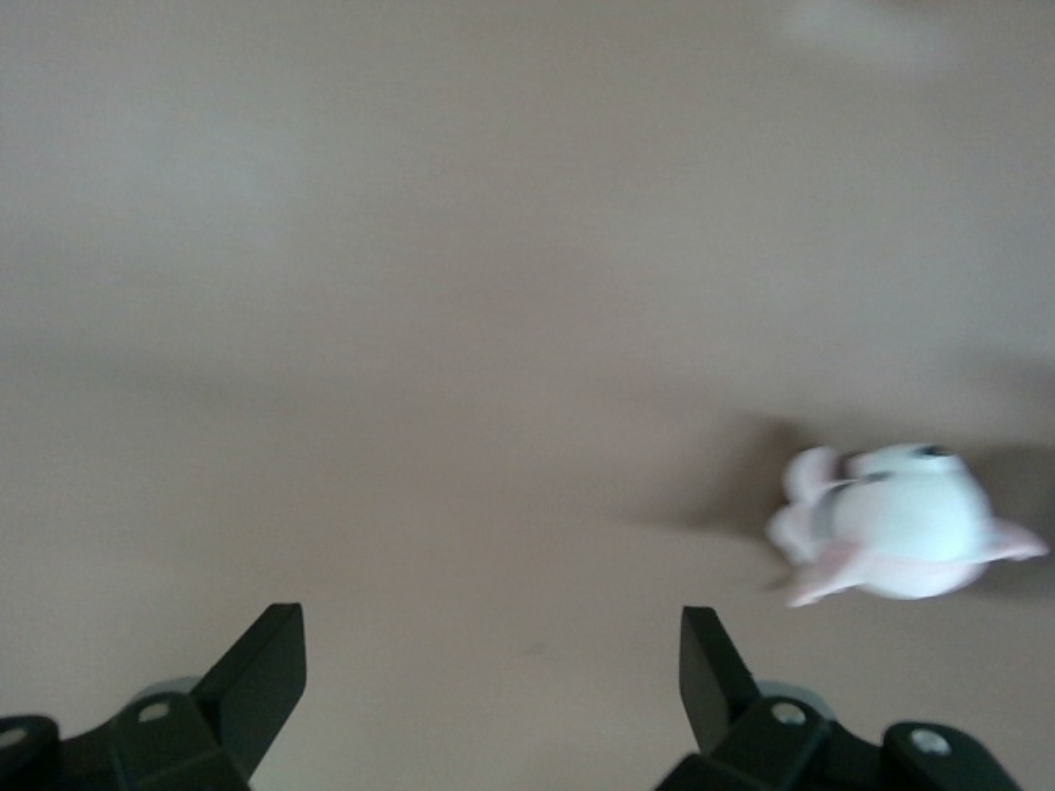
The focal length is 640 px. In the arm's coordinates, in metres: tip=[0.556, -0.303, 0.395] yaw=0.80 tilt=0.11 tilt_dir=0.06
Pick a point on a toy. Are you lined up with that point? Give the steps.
Toy: pixel (902, 528)
Spot straight below the gripper: (483, 400)
Offset right in the picture ≈ 0.286 m
Offset up in the picture ≈ -0.075 m
Picture right, in the arm's axes = (cos(yaw), sin(yaw)) = (cos(0.80), sin(0.80)) = (0.697, 0.717)
Picture up, in the arm's axes = (-sin(yaw), cos(yaw)) = (-0.717, 0.697)
Move = offset right × picture right + offset up × picture up = 0.286 × (0.697, 0.717) + (-0.075) × (-0.717, 0.697) = (0.253, 0.153) m
Goal = tip + move = (0.556, -0.303) + (0.253, 0.153) = (0.809, -0.150) m
Distance to move = √(0.253² + 0.153²) = 0.296 m
Lined up (within 0.02 m)? 0.296 ≥ 0.02, so no
